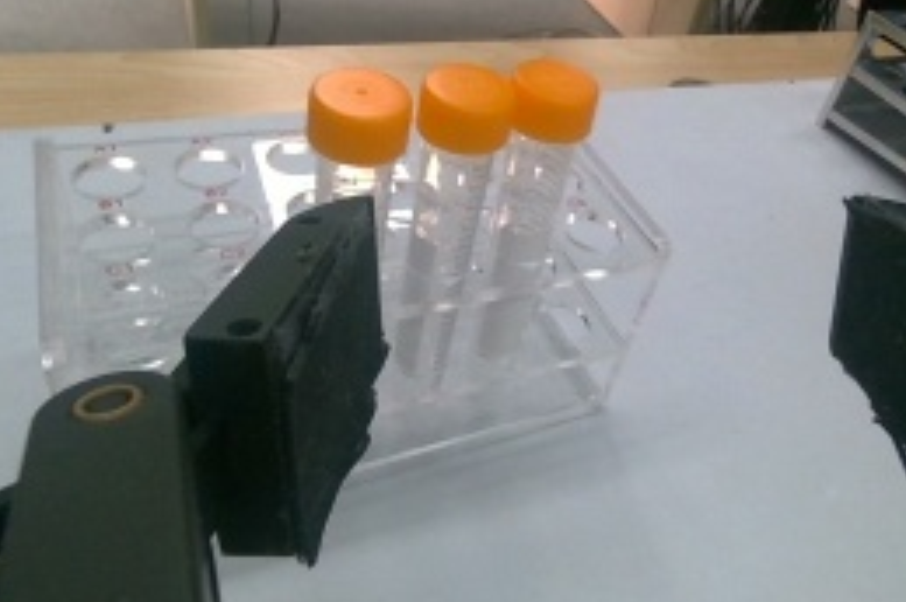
[request] For my lab report, what is the width of the orange cap near [358, 110]? Reply in plain English.
[reply] My estimate is 0.8 inches.
